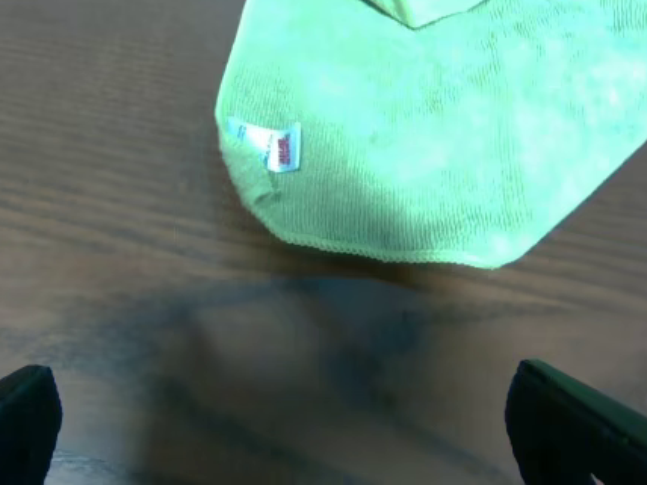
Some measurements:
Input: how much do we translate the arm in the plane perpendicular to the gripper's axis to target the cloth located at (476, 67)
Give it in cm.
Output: Right: 10.5 cm / up: 2.9 cm.
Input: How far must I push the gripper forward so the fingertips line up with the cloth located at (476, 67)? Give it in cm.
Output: 18.9 cm.
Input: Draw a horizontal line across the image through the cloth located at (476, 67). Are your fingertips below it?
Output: Yes.
